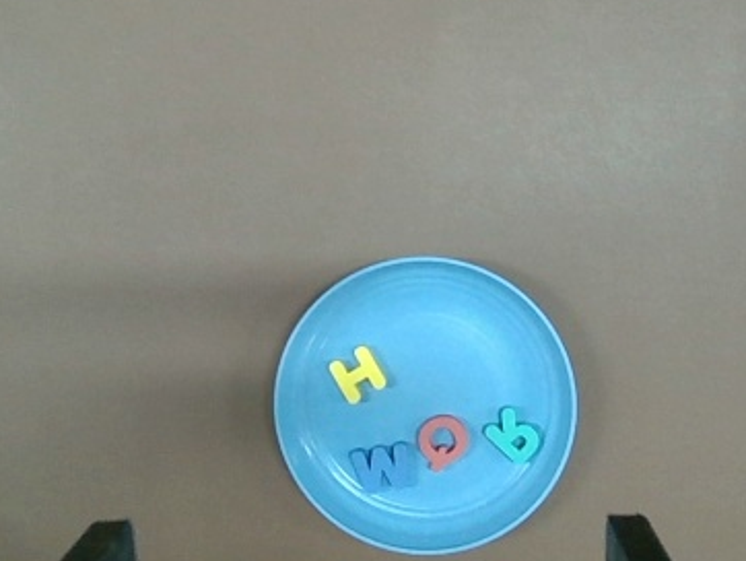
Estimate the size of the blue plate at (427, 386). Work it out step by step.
Real span ≈ 19.6 cm
Opposite edges: (275, 406), (575, 406)
Span in the image = 575 − 275 = 300 px
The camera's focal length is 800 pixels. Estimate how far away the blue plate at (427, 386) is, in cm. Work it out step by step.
Distance from the camera = focal length × real span ÷ span in the image = 800 × 19.6 ÷ 300 = 52.3 cm
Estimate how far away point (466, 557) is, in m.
0.547
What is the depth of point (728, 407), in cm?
53.2
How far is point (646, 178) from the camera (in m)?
0.527
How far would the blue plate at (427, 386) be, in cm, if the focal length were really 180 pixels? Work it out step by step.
Distance from the camera = focal length × real span ÷ span in the image = 180 × 19.6 ÷ 300 = 11.8 cm
